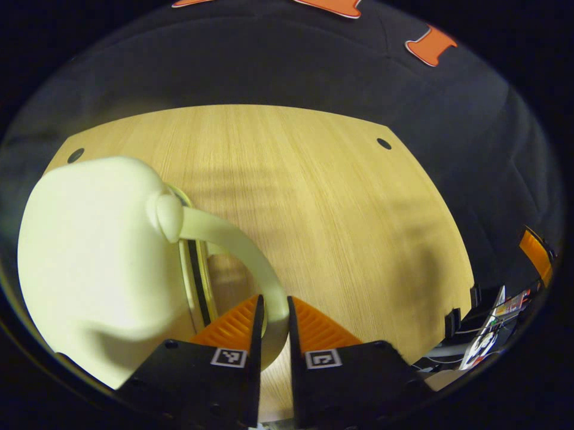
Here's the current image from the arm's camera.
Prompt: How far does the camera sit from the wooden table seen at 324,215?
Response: It's roughly 32.8 cm from the lens.

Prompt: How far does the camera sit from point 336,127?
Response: It's roughly 50.0 cm from the lens.

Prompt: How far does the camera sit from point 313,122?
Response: It's roughly 48.0 cm from the lens.

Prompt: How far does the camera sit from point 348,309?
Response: It's roughly 25.1 cm from the lens.

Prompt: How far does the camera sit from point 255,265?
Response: It's roughly 12.8 cm from the lens.

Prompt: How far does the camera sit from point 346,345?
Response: It's roughly 7.4 cm from the lens.

